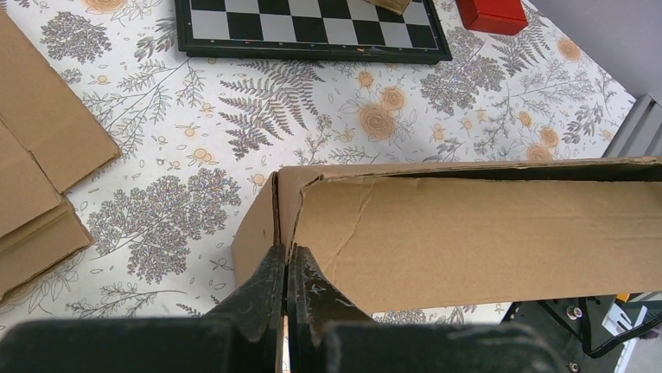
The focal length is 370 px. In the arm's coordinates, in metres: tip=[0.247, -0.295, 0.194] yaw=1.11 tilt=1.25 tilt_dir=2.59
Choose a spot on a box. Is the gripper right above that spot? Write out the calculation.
Box: pixel (434, 234)
Where the gripper would land: (241, 305)
Error right in the picture ≈ 0.077 m
Error up in the picture ≈ 0.018 m
Picture right, in the arm's axes = (cos(yaw), sin(yaw)) = (cos(1.11), sin(1.11)) = (0.445, 0.896)
Picture up, in the arm's axes = (-sin(yaw), cos(yaw)) = (-0.896, 0.445)
Move = error right · picture right + error up · picture up = 0.077 · (0.445, 0.896) + 0.018 · (-0.896, 0.445) = (0.018, 0.077) m
New position = tip + move = (0.247, -0.295) + (0.018, 0.077) = (0.265, -0.218) m
Distance to move = √(0.018² + 0.077²) = 0.079 m
Lined up (within 0.02 m)? 0.079 ≥ 0.02, so no
